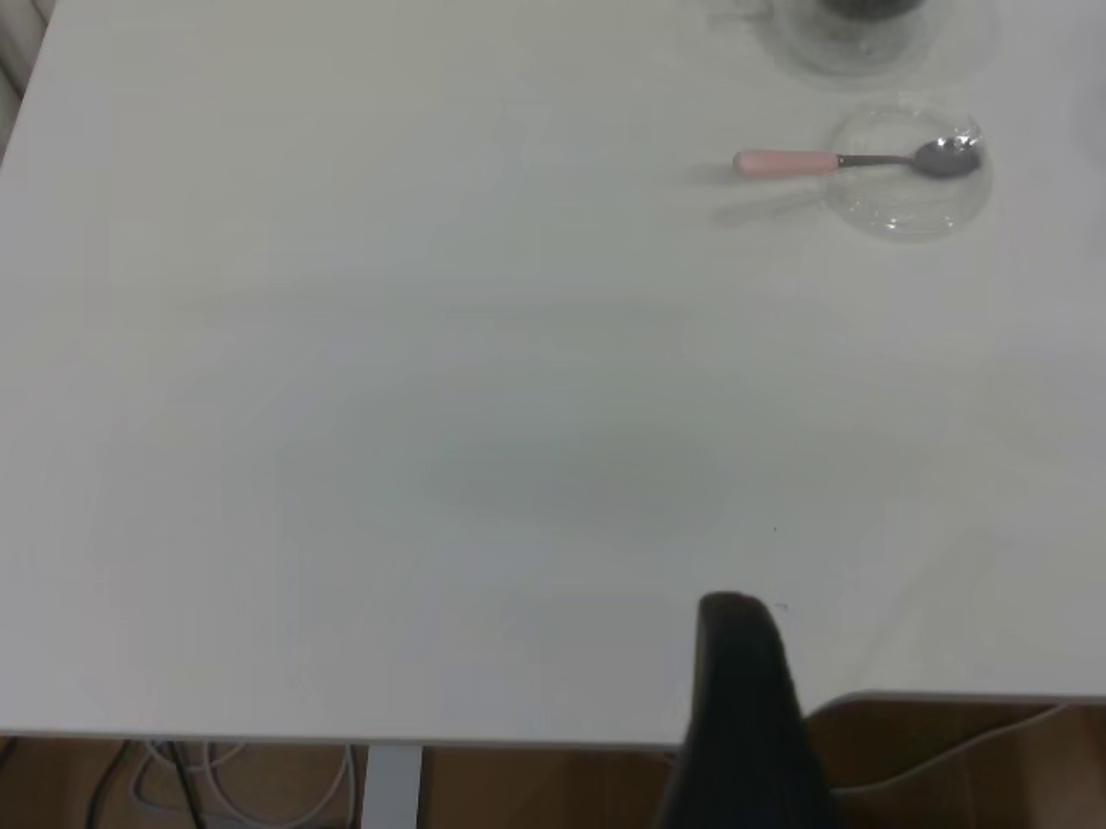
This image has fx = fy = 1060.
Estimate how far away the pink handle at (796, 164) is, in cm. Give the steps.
Physical size: about 5.6 cm
Edges: (733, 164), (839, 164)
Size in the image = 839 - 733 = 106 px
Depth = focal length * physical size / size in the image = 1060 * 5.6 / 106 = 56.0 cm
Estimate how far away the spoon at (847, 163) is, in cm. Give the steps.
Physical size: about 12.8 cm
Edges: (739, 171), (980, 155)
Size in the image = sqrt((980 - 739)^2 + (171 - 155)^2) = 242 px
Depth = focal length * physical size / size in the image = 1060 * 12.8 / 242 = 56.1 cm
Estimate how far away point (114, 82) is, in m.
0.603
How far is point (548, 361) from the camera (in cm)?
52.0
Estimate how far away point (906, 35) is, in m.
0.609
